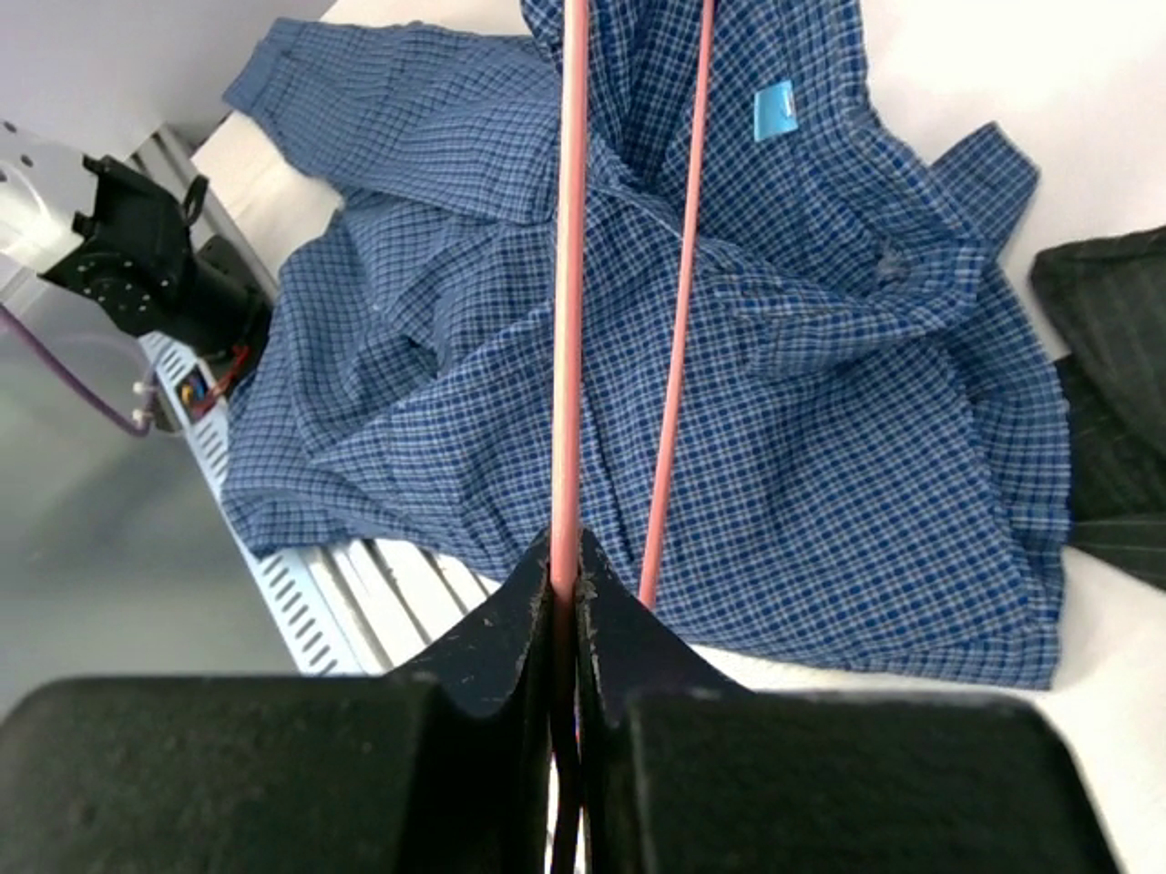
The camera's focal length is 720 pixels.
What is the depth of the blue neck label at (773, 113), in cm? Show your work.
Real size ≈ 2.2 cm
Edges: (770, 86), (776, 137)
Size in the image = √((776 − 770)² + (137 − 86)²) = 51 px
Depth = focal length × real size / size in the image = 720 × 2.2 / 51 = 31.1 cm
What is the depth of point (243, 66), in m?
0.715
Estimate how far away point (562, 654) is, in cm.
8.6
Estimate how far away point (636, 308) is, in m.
0.333
